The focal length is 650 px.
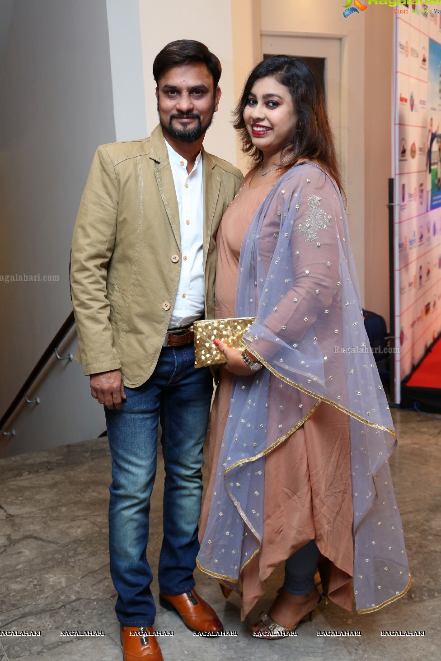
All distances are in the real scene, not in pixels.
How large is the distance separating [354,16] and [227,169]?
3.48 m

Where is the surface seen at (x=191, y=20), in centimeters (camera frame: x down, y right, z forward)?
(-148, -14, 310)

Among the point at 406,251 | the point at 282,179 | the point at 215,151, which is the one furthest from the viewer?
the point at 406,251

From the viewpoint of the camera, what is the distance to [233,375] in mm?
1732

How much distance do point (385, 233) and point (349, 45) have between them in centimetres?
144

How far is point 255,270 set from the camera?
1.62 m

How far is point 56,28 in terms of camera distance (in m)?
4.00

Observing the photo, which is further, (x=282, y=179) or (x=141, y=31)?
(x=141, y=31)

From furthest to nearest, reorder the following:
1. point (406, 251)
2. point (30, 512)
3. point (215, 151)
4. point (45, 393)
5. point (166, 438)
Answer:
point (45, 393)
point (406, 251)
point (215, 151)
point (30, 512)
point (166, 438)

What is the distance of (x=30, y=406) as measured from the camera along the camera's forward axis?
575cm

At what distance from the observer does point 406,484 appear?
2.86 meters

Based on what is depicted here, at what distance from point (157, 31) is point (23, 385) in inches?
121

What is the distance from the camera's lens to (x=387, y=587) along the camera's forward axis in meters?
1.73

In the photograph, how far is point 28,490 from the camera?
2.94 metres

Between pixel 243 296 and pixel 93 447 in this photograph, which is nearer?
pixel 243 296

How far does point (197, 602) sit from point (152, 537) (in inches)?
22.0

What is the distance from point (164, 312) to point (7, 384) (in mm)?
5611

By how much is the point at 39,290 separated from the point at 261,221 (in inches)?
153

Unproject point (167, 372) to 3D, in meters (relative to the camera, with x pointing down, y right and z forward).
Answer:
(0.11, -0.14, 1.72)

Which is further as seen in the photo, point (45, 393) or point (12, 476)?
point (45, 393)

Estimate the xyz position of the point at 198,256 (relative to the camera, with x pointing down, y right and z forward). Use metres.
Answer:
(-0.20, -0.06, 1.74)

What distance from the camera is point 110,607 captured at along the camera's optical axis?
2.03 meters

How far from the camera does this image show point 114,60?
3114 millimetres
